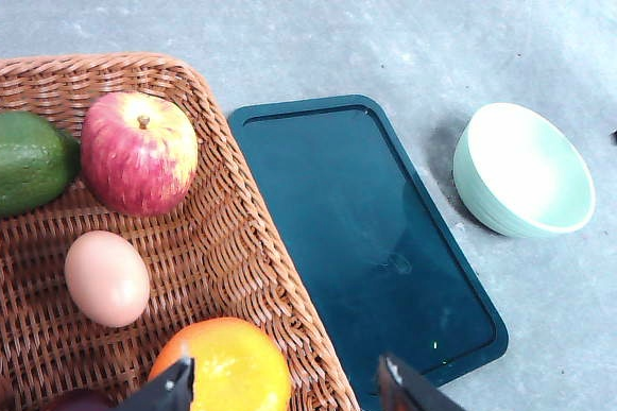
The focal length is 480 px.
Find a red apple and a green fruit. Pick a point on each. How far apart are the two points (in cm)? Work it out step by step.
Red apple: at (139, 140), depth: about 28.1 cm
Green fruit: at (6, 161), depth: about 26.9 cm
Gap across the image: about 7.1 cm
Depth gap = 28.1 - 26.9 = 1.2 cm
Total distance = sqrt(gap across the image^2 + depth gap^2) = sqrt(7.1^2 + 1.2^2) = 7.2 cm
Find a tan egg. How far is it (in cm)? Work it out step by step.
Pixel: (105, 271)
Edges: (84, 233), (129, 323)
Size in pixels = sqrt((129 - 84)^2 + (323 - 233)^2) = 101 px
Actual size: about 5.9 cm
Depth = focal length * actual size / size in pixels = 480 * 5.9 / 101 = 28.0 cm
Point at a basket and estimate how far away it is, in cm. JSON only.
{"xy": [16, 345], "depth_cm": 27.5}
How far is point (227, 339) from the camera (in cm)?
26.0
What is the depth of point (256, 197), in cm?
31.4
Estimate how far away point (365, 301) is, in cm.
37.8
